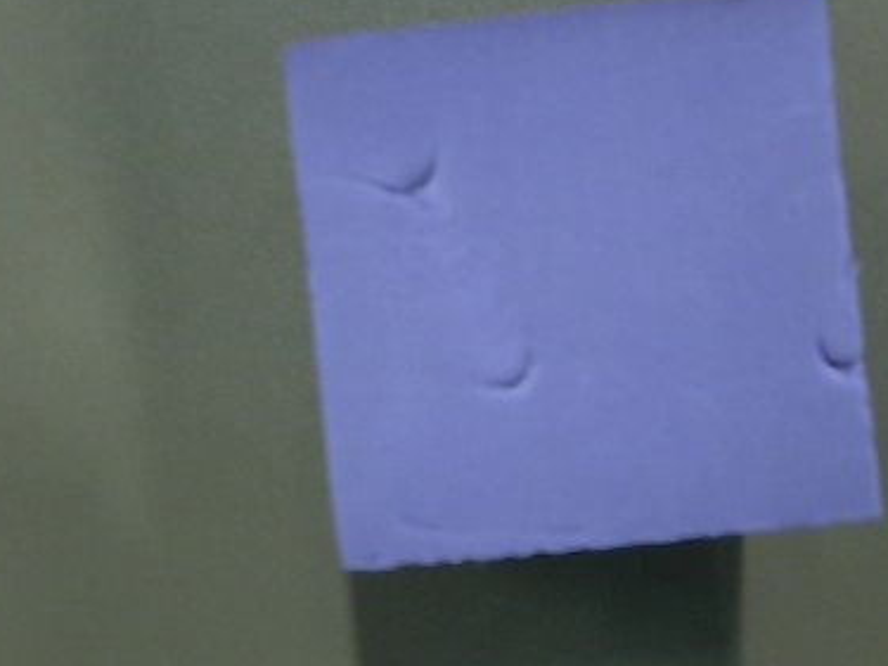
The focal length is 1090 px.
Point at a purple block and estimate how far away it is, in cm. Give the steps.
Location: (583, 269)
Edge pixels: (313, 309), (848, 249)
Apparent size = √((848 − 313)² + (309 − 249)²) = 538 px
Physical size ≈ 6.8 cm
Distance from the camera = focal length × physical size ÷ apparent size = 1090 × 6.8 ÷ 538 = 13.8 cm
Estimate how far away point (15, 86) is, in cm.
20.1
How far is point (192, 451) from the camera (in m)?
0.201
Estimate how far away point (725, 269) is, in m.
0.138
